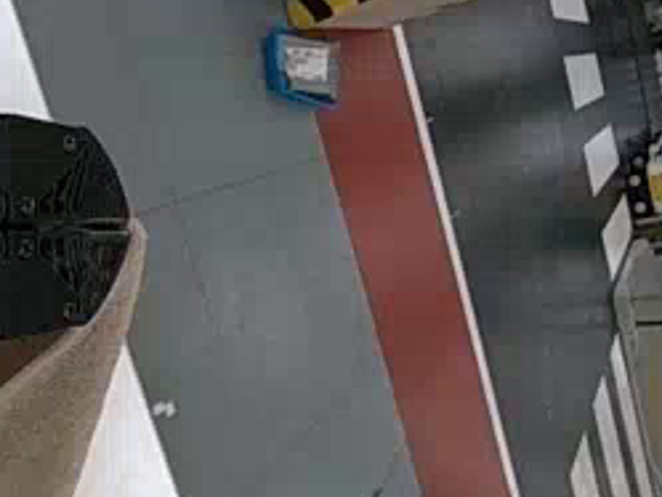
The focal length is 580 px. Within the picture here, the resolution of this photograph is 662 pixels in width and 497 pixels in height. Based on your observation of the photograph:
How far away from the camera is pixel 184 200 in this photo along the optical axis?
1.59 metres

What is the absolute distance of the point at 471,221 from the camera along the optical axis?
3263 millimetres

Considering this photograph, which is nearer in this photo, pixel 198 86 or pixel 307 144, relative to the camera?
pixel 198 86

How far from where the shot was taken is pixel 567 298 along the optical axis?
181.80 inches

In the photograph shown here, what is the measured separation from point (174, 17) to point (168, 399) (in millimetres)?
1075

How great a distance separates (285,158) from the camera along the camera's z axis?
1972 mm

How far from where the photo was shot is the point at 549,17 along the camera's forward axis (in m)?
5.57

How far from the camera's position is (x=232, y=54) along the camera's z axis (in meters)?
1.82

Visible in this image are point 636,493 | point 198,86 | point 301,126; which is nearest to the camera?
point 198,86

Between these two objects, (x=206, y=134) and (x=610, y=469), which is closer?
(x=206, y=134)

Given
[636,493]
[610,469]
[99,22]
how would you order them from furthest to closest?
[636,493], [610,469], [99,22]

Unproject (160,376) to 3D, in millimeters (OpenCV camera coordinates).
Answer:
(-430, 322, 1457)

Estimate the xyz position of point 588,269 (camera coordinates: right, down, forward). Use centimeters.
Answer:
(238.6, 19.4, 538.0)

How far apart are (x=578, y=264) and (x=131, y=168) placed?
14.912 feet

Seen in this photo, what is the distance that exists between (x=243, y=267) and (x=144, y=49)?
678 mm

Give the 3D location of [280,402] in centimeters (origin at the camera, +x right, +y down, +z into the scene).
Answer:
(-15.6, 47.4, 179.1)

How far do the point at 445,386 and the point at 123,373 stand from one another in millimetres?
2401

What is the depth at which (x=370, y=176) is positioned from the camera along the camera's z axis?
2422mm

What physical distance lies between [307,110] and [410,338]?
1075 millimetres

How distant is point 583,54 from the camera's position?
6768 millimetres

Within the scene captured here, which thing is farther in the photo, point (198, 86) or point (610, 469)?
point (610, 469)

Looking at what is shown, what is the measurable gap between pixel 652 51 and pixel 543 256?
1099.9cm

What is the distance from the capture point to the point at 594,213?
19.557ft
